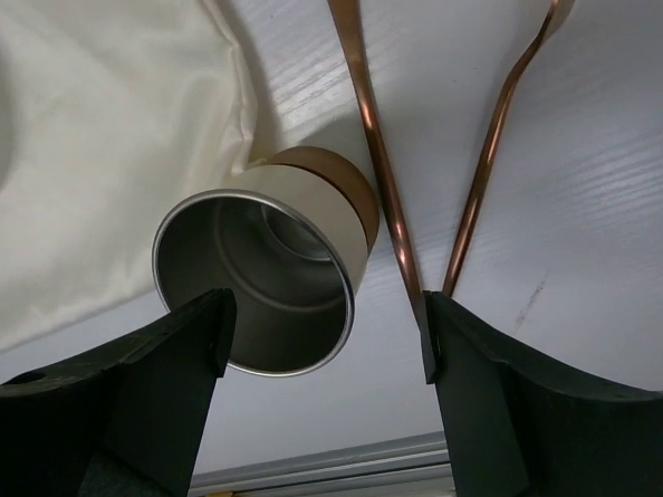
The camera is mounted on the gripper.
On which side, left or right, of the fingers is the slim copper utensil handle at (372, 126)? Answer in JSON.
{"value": "right"}
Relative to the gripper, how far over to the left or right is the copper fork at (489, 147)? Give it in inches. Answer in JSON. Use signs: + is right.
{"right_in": 2.7}
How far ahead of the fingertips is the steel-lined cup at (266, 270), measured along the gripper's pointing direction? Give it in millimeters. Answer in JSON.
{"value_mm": 49}
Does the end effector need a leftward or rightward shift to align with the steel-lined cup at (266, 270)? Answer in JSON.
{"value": "left"}
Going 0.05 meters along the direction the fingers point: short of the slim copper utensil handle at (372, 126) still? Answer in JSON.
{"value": true}
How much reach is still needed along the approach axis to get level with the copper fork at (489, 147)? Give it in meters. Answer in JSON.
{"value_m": 0.069}
